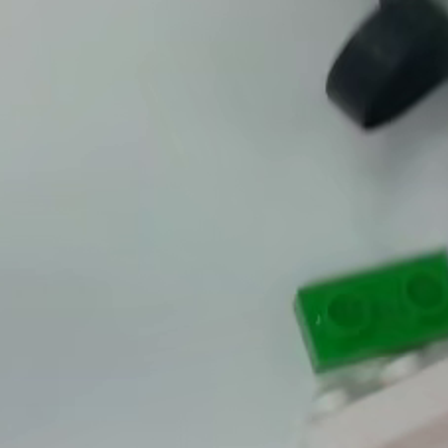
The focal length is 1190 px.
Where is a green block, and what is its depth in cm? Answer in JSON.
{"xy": [389, 310], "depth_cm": 24.2}
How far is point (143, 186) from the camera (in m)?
0.257
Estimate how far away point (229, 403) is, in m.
0.241
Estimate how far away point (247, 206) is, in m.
0.255
